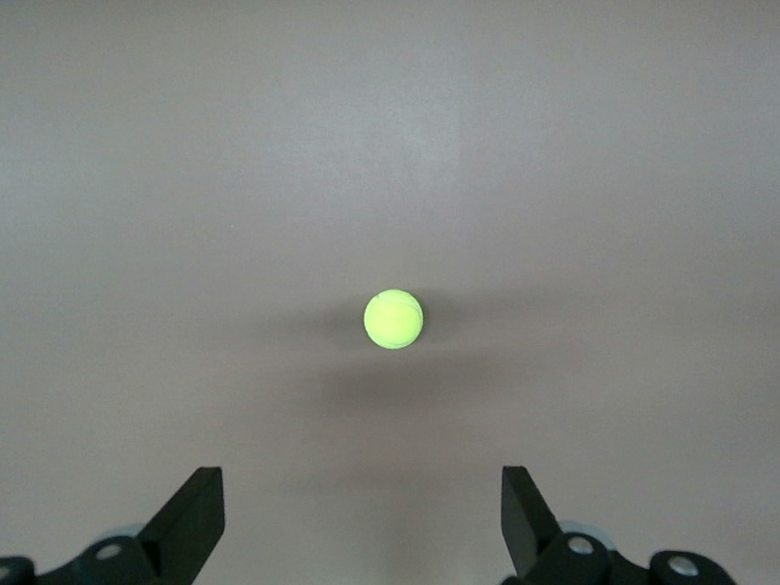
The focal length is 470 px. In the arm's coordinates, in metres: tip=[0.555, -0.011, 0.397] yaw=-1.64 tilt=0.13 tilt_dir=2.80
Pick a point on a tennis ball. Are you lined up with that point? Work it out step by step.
Tennis ball: pixel (394, 311)
Going straight down, the gripper lands at: (397, 279)
Gap right in the picture ~ -0.001 m
Gap up in the picture ~ -0.020 m
Picture right, in the arm's axes = (cos(yaw), sin(yaw)) = (cos(-1.64), sin(-1.64)) = (-0.069, -0.998)
Picture up, in the arm's axes = (-sin(yaw), cos(yaw)) = (0.998, -0.069)
Move = gap right * picture right + gap up * picture up = -0.001 * (-0.069, -0.998) + (-0.020) * (0.998, -0.069) = (-0.020, 0.002) m
New position = tip + move = (0.555, -0.011) + (-0.020, 0.002) = (0.535, -0.009) m
Length of the move = sqrt((-0.020)**2 + 0.002**2) = 0.02010 m
Lined up (within 0.02 m)? 0.02010 >= 0.02, so no
